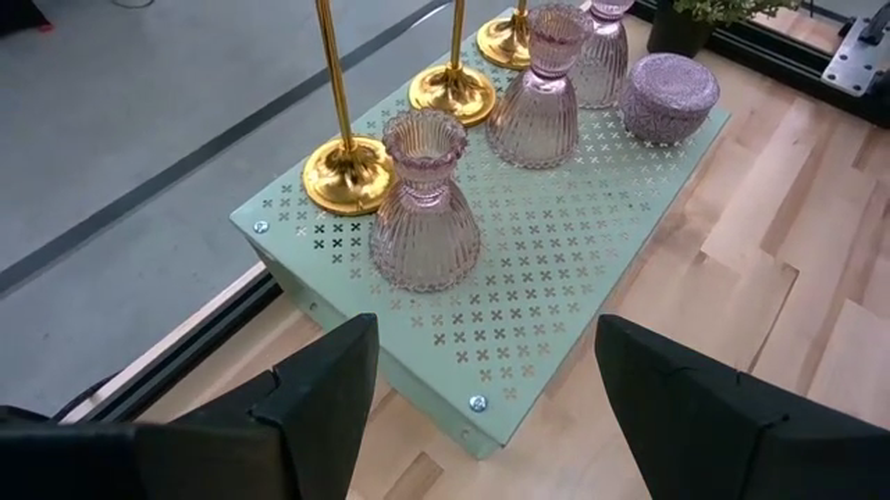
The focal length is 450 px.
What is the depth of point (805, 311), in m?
0.417
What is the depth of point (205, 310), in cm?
38.6
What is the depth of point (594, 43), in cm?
32.6
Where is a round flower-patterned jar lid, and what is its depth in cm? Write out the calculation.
Position in the image: (672, 81)
Edge pixels: (637, 62), (713, 106)
Apparent span = √((713 − 637)² + (106 − 62)²) = 88 px
Physical span ≈ 6.0 cm
Distance from the camera = focal length × physical span ÷ apparent span = 450 × 6.0 ÷ 88 = 30.7 cm
